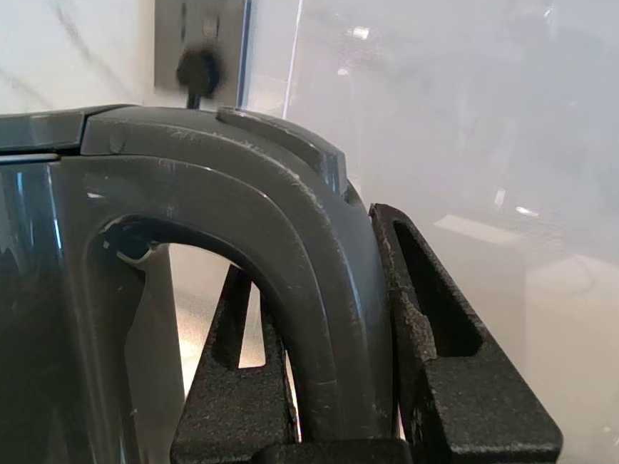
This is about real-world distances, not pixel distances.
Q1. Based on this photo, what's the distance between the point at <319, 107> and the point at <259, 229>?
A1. approx 0.275 m

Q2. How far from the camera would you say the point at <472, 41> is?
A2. Looks like 0.287 m.

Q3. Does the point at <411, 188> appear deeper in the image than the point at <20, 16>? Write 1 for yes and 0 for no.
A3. 0

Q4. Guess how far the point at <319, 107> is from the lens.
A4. That's 0.342 m.

